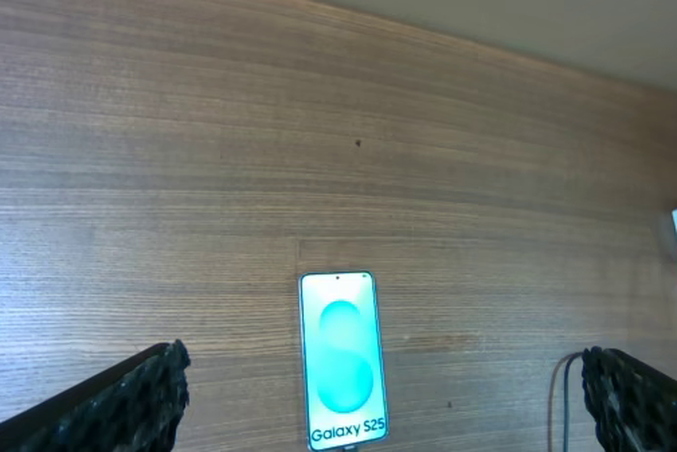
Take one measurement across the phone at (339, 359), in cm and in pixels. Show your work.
Actual size ≈ 6.9 cm
Opposite edges: (303, 362), (381, 356)
Size in pixels = √((381 - 303)² + (362 - 356)²) = 78 px
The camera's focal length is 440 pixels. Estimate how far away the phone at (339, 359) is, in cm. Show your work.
Depth = focal length × actual size / size in pixels = 440 × 6.9 / 78 = 38.9 cm
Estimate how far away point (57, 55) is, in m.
0.373
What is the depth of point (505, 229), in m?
0.495
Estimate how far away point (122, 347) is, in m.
0.327
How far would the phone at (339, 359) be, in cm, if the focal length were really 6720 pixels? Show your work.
Depth = focal length × actual size / size in pixels = 6720 × 6.9 / 78 = 594.5 cm
